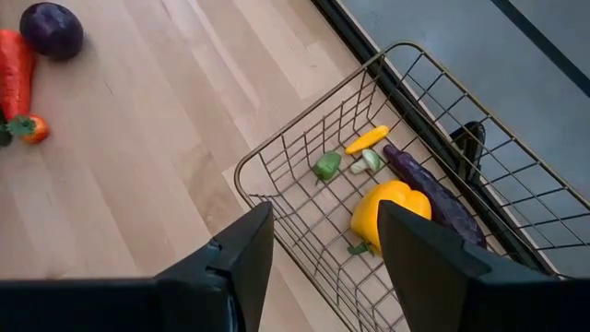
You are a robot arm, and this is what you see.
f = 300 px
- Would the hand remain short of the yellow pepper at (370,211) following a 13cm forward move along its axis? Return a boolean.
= True
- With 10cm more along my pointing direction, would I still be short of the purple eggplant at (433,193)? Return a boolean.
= True
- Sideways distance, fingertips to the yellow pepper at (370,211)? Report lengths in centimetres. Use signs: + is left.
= -6.8
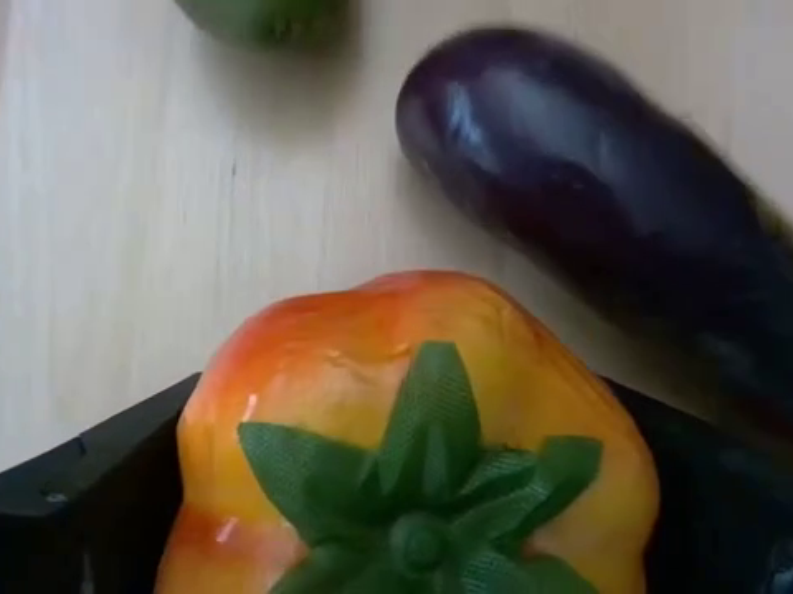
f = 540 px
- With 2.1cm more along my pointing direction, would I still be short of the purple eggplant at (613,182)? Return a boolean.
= False
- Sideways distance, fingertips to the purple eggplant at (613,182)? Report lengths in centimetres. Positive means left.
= -4.0
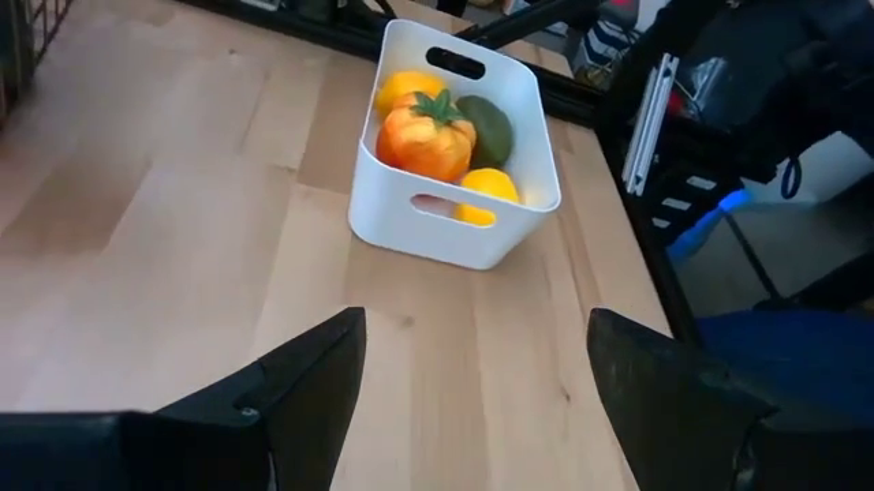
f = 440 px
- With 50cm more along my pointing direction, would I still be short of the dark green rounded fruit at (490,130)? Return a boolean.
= False
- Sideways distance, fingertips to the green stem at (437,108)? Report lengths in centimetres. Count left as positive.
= +1.4
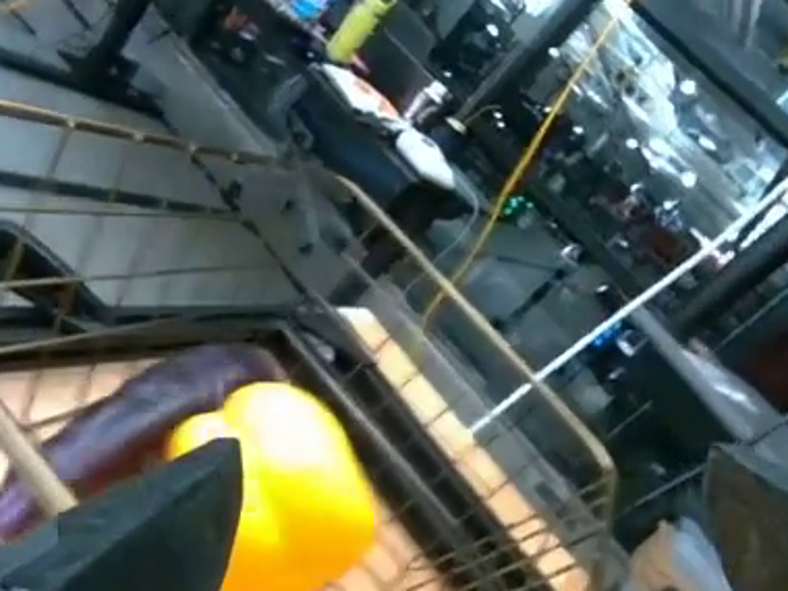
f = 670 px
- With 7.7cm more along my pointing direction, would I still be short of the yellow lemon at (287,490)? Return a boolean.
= True
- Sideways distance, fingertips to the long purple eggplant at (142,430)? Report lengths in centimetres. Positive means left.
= +10.5
